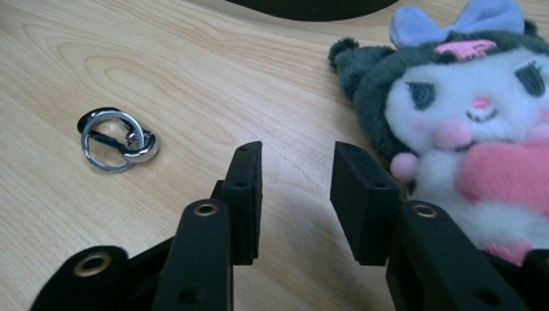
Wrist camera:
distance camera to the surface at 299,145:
13.8 cm.
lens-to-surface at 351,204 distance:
8.2 cm.
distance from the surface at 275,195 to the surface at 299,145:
2.8 cm.
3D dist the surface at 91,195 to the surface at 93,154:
2.3 cm.
